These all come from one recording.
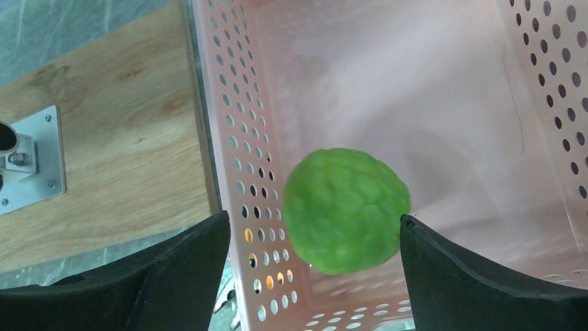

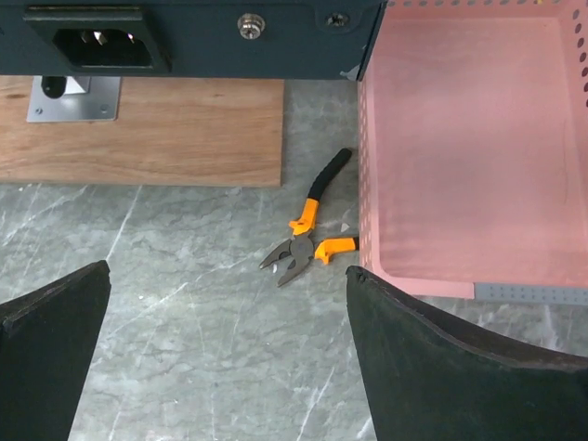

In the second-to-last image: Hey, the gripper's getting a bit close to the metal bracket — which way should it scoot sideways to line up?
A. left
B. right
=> A
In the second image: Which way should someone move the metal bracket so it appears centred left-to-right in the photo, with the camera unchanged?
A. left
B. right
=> B
